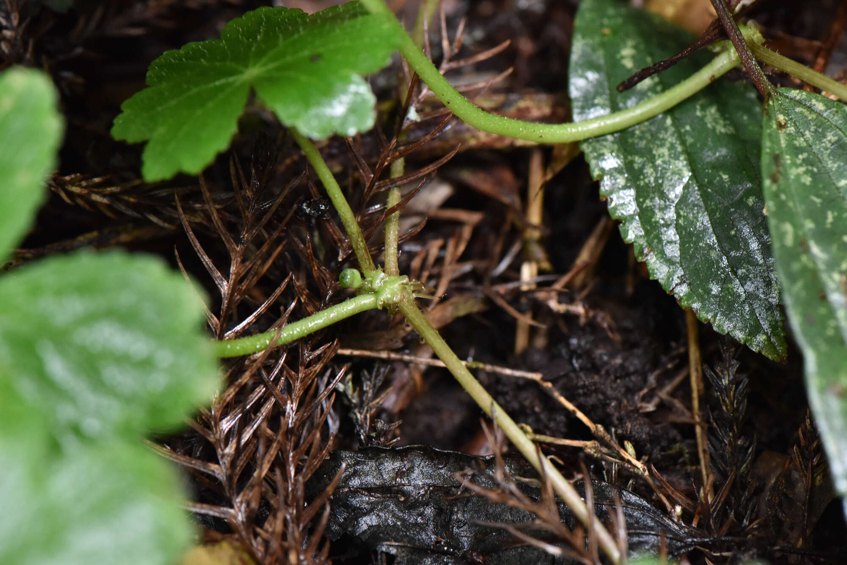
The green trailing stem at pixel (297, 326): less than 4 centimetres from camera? no
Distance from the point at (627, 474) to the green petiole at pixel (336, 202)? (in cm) I get 5.0 centimetres.
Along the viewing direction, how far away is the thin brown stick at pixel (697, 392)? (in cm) Somewhere near 10.5 centimetres.
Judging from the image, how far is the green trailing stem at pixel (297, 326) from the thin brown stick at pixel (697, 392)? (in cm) About 5.5 centimetres apart.
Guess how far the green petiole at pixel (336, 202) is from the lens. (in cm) Estimated at 9.4 centimetres.
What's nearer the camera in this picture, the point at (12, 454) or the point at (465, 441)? The point at (12, 454), by the look of it.
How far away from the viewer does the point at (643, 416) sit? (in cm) About 10.6 centimetres.
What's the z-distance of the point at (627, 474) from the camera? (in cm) Somewhere near 9.8 centimetres.
